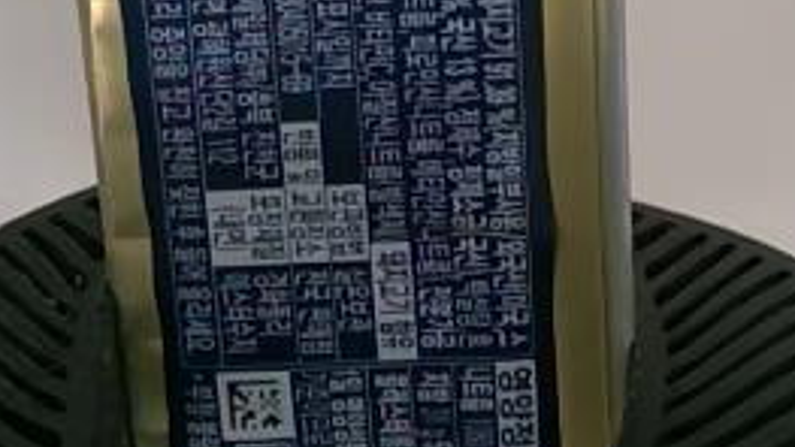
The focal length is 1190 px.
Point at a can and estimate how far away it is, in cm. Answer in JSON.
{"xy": [361, 119], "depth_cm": 9.8}
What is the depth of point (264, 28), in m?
0.097
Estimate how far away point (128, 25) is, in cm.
9.8
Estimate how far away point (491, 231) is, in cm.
9.9
